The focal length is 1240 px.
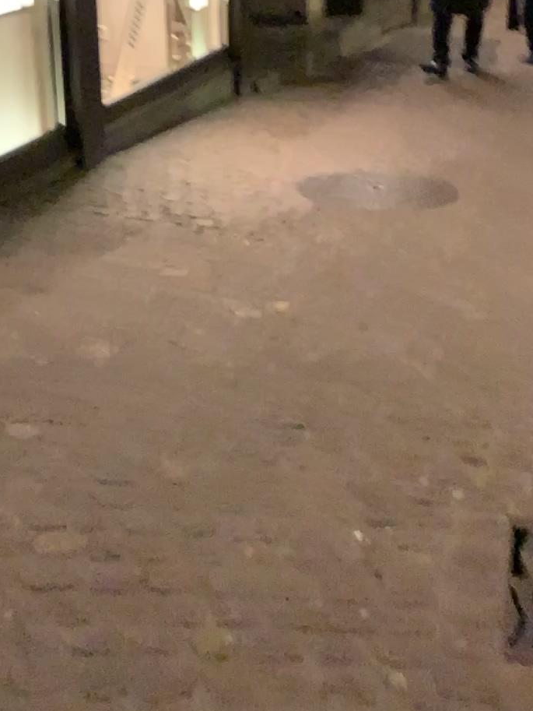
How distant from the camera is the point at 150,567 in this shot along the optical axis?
99.0 inches

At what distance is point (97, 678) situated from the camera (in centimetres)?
218

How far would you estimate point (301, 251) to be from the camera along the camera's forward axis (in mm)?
4430

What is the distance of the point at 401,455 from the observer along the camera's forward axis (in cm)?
298

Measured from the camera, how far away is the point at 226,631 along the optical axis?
2.32 metres

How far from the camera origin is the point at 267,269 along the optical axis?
4249mm

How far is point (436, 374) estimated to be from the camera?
3438mm

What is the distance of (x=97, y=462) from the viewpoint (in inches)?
115

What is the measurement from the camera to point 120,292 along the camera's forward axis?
13.1ft
